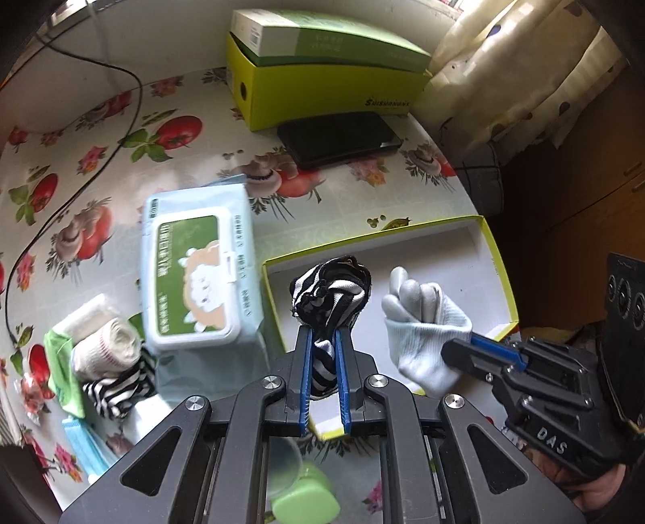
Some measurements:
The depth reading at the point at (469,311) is 264 mm.
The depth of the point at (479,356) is 124 mm.
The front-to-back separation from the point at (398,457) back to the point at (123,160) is 172 mm.
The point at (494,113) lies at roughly 311 mm from the camera.
